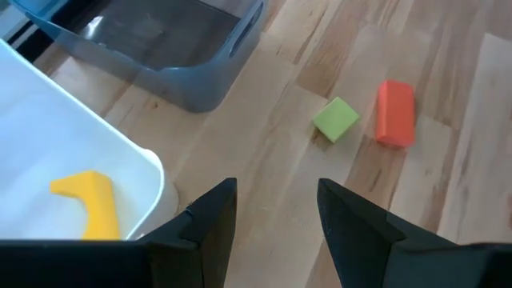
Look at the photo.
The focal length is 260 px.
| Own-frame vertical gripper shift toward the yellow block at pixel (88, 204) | down |
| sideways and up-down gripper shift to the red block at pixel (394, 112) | 118 mm right, 3 mm up |
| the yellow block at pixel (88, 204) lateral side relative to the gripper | left |
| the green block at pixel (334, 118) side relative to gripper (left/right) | right |
